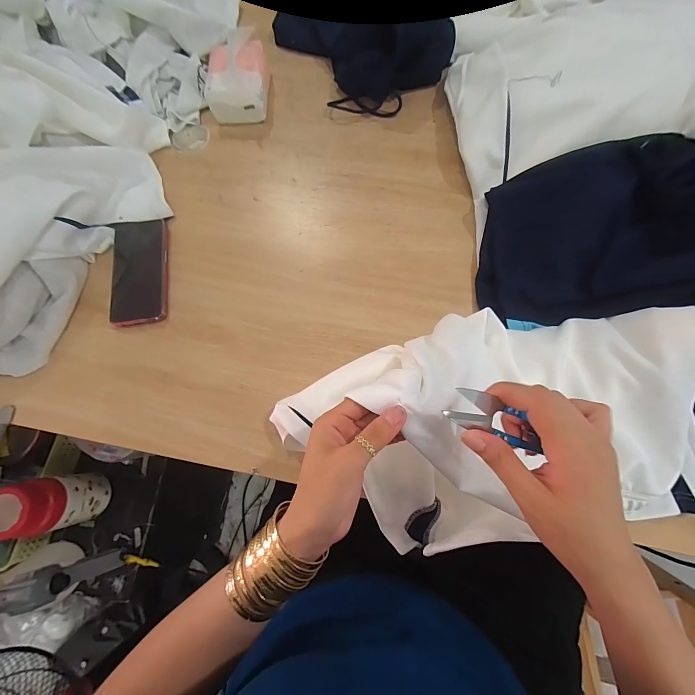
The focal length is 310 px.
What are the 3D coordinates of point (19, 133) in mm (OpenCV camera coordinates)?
(-404, -264, 388)

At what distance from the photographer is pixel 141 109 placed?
522mm

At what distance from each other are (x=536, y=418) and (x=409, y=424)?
0.270 feet

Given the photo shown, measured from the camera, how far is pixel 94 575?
2.139 feet

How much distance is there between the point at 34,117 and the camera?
1.284 ft

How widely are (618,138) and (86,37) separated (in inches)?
30.82

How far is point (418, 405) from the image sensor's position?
23.0 cm

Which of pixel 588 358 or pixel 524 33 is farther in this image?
pixel 524 33

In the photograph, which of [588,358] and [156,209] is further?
[156,209]

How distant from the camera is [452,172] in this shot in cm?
49.4

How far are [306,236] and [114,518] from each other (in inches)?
29.60

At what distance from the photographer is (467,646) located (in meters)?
0.272

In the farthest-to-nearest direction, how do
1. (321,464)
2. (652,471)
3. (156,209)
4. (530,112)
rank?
(156,209), (530,112), (652,471), (321,464)

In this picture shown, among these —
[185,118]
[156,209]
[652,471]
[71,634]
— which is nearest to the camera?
[652,471]

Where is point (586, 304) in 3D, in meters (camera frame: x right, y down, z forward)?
(0.291, -0.053, 0.384)

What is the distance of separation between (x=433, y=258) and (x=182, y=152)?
17.83 inches

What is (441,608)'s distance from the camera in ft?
1.023

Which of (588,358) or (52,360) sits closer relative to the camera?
(588,358)

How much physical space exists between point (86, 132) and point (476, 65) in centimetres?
58.3

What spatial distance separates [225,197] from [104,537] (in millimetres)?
765

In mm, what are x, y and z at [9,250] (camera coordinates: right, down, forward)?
(-413, -118, 384)

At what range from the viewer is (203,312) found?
1.469 feet

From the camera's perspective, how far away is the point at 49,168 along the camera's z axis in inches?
16.47
